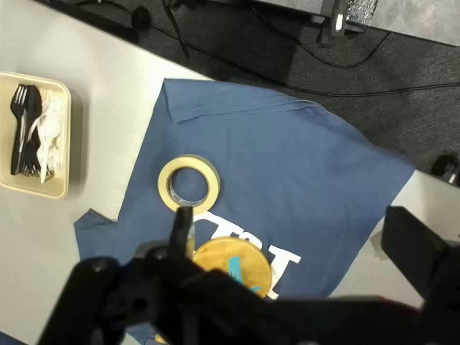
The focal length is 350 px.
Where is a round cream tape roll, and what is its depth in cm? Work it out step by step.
Position in the image: (188, 161)
Endpoints: (158, 178), (219, 188)
Apparent span = sqrt((219 - 158)**2 + (188 - 178)**2) = 62 px
Actual span ~ 11.5 cm
Distance from the camera = focal length * actual span / apparent span = 350 * 11.5 / 62 = 64.9 cm
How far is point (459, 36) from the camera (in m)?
0.499
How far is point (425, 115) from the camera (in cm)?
125.9
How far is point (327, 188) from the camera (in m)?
0.625
